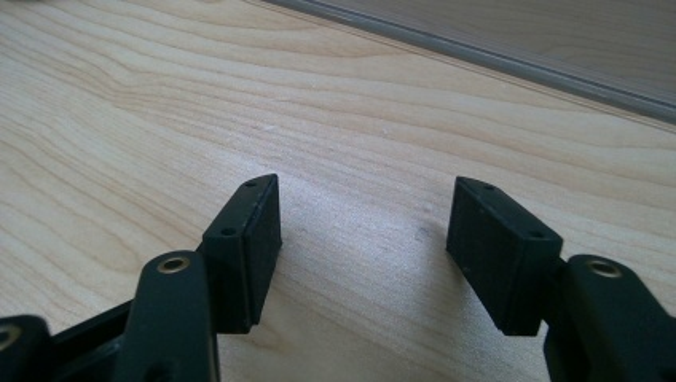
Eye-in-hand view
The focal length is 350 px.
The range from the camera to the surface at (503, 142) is 129 mm.
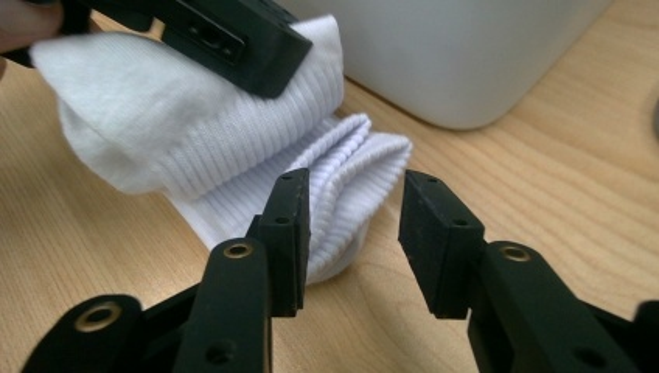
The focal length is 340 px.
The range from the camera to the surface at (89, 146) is 112 mm.
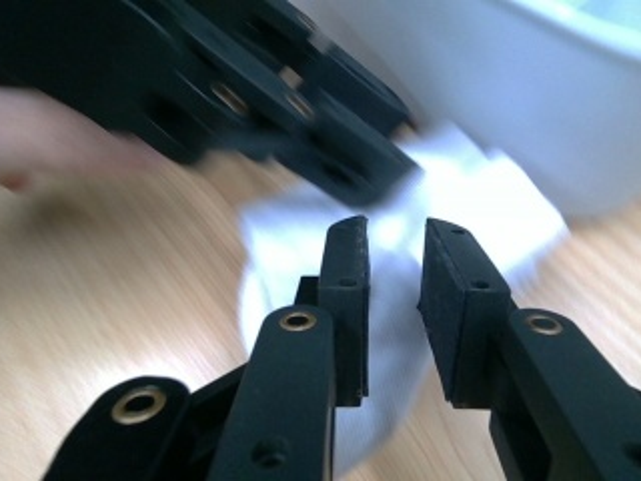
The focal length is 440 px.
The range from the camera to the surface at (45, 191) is 201 mm.
